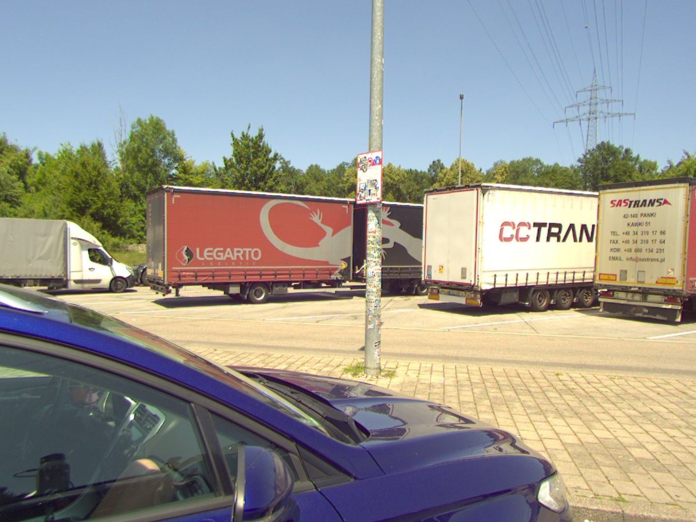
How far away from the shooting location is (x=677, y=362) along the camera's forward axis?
869 cm

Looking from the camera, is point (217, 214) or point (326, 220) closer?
point (217, 214)

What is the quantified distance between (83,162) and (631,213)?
34854 millimetres

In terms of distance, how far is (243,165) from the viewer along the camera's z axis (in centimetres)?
4402

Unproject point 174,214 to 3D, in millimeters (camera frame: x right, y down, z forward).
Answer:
(-5926, -1528, 17008)

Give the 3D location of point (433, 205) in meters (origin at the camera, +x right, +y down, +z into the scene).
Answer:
(2.85, -1.79, 17.69)

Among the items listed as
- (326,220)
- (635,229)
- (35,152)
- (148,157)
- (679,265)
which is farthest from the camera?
(35,152)

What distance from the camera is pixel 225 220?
1810 centimetres

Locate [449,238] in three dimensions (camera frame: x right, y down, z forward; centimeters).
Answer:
(328, -68, 1711)

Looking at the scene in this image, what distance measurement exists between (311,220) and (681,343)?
1266 cm

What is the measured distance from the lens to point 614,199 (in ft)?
54.4

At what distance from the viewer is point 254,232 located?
18.8 metres

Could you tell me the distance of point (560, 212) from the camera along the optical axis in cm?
1849

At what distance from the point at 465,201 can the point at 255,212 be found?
24.4 ft

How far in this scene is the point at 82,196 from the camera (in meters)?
35.4

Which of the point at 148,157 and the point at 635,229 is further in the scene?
the point at 148,157

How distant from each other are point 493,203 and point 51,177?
1418 inches

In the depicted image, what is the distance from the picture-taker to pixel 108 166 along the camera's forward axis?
43.1 m

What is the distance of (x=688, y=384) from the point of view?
21.1ft

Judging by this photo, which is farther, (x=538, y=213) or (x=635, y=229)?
(x=538, y=213)

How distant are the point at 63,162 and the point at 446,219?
35793mm

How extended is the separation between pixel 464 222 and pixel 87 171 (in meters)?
29.8

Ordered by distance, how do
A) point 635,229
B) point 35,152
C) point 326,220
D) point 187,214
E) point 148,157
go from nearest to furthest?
point 635,229, point 187,214, point 326,220, point 148,157, point 35,152
